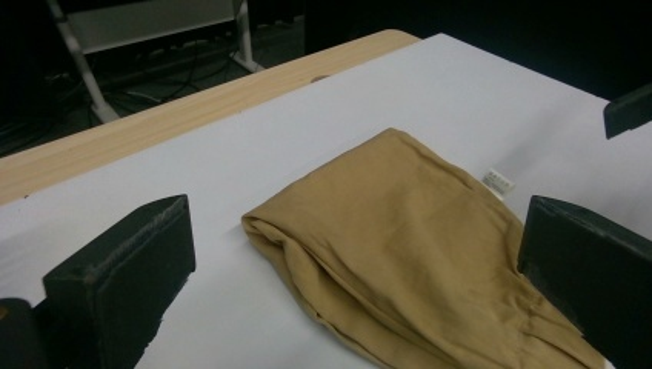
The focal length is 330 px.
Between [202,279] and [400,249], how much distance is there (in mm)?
138

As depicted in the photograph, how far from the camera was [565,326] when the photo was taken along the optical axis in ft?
0.607

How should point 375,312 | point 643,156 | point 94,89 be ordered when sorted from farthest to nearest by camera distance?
point 94,89
point 643,156
point 375,312

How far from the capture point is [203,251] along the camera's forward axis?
0.245m

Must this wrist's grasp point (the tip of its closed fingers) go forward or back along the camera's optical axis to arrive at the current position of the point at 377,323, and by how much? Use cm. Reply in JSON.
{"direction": "forward", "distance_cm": 9.5}

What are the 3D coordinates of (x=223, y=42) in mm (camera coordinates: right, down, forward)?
(-608, -847, 1973)

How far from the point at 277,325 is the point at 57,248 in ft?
0.558

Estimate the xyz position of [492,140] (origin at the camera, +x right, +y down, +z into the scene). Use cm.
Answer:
(18.2, -4.8, 36.4)

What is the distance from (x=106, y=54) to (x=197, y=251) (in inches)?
72.79

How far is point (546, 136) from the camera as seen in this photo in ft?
1.242

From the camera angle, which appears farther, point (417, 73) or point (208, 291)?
point (417, 73)

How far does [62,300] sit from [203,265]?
7.64 inches

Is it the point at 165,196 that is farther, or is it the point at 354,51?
the point at 354,51

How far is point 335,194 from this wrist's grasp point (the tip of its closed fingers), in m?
0.155

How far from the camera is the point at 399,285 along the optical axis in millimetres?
211

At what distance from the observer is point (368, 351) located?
0.199m

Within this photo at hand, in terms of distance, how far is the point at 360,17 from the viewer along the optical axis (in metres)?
1.472

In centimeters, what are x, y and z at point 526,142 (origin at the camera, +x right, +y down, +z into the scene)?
(22.1, -4.7, 36.7)

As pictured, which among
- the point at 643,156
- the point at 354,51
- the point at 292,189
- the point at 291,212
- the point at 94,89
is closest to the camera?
the point at 291,212

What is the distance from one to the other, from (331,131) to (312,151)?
1.53 inches

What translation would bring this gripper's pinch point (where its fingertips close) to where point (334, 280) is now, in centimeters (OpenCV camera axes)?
(-0.4, 5.6, 10.9)

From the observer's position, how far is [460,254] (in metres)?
0.236

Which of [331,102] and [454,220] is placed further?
[331,102]

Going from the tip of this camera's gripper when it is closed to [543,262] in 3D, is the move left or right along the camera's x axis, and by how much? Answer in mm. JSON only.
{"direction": "right", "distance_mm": 42}

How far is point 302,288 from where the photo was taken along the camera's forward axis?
0.214 metres

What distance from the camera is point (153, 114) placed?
39.1 centimetres

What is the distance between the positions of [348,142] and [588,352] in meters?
0.245
